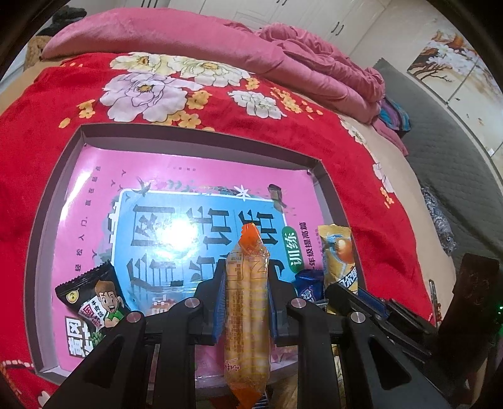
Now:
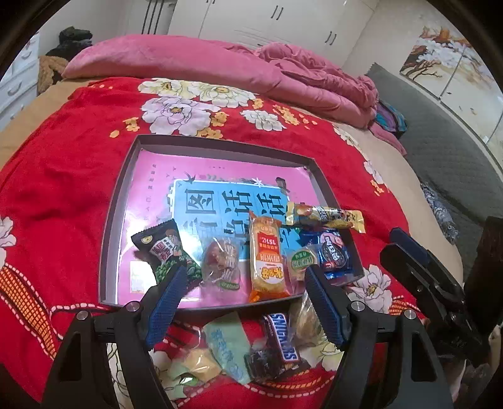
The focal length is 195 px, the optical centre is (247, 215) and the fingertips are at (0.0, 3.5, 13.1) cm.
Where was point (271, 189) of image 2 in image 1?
[260, 204]
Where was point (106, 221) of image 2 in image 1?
[26, 261]
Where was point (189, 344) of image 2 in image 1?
out of view
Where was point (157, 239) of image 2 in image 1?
[83, 299]
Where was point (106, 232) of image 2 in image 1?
[28, 280]
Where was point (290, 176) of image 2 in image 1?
[288, 184]
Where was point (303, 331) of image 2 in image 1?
out of view
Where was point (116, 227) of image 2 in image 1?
[43, 266]
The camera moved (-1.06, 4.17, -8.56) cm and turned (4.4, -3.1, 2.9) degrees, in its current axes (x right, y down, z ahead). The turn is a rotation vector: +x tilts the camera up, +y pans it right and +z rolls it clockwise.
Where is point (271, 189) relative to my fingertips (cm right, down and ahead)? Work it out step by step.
Match in image 1: (260, 204)
Lens distortion: small
Without the rotation = (260, 204) rotated by (-4.4, 3.1, -2.9) degrees = (270, 218)
Parallax in y = 218 - 189 = 29 px
Pixels from centre = 218 - 215 = 3 px
Depth = (focal length * move down - pixels from centre * move ahead) / parallax = (195 * 4.17 - 3 * (-8.56)) / 29 = (813.15 - (-25.68)) / 29 = 838.83 / 29 = 28.9 cm
Right of the camera = (x - centre x) * depth / focal length = (271 - 247) * 28.9 / 195 = 3.6 cm
Down from the camera = (y - centre y) * depth / focal length = (189 - 215) * 28.9 / 195 = -3.9 cm
Offset = (right, down, depth) - fingertips = (3.6, -3.9, 28.9) - (0.0, 3.5, 13.1) = (3.6, -7.4, 15.8) cm
Between the fingers? no
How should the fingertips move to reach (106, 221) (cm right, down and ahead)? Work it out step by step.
Match in image 1: (26, 261)
Lens distortion: too large to triangulate
Depth by eye ~ 15.0 cm
Right of the camera ~ -13.5 cm
Down from the camera ~ 0.5 cm
Offset = (right, down, depth) - fingertips = (-13.5, 0.5, 15.0) - (0.0, 3.5, 13.1) = (-13.5, -3.0, 1.9) cm
Between the fingers? no
